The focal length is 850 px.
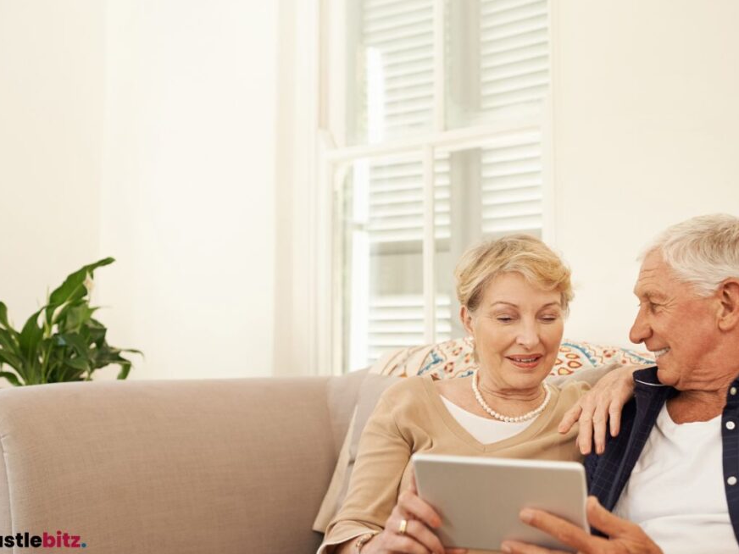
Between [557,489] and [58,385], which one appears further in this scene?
[58,385]

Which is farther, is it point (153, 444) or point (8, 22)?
point (8, 22)

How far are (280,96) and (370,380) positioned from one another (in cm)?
144

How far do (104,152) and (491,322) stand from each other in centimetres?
255

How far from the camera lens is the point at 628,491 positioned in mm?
1464

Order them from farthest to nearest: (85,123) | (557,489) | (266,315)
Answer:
(85,123) → (266,315) → (557,489)

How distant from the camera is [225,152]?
3.22m

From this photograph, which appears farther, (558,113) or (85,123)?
(85,123)

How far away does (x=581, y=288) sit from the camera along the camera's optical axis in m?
2.31

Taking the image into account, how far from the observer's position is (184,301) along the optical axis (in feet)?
10.9

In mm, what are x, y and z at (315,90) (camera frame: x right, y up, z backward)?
(-198, 689, -3120)

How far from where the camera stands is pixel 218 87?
3269 mm

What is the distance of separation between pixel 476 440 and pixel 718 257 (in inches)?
21.5

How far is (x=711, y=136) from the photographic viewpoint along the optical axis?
212 cm

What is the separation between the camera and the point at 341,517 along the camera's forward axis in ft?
5.02

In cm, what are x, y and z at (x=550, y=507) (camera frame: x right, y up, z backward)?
(23, -30, -110)

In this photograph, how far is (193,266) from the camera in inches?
130

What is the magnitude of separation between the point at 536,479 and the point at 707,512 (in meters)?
0.46

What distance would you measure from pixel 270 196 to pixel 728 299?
1971mm

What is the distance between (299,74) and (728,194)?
168 cm

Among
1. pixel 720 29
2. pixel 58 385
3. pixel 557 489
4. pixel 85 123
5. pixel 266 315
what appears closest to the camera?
pixel 557 489

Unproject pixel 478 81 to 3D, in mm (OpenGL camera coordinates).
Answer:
(357, 640, -2761)

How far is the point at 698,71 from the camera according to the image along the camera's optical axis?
2.15 m
